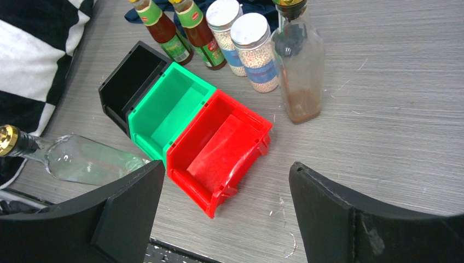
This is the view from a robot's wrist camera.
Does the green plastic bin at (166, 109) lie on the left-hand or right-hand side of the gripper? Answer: Left.
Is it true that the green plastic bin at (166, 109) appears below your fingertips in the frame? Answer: No.
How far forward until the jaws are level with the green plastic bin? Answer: 28.5 cm.
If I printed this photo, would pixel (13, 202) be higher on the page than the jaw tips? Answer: No.
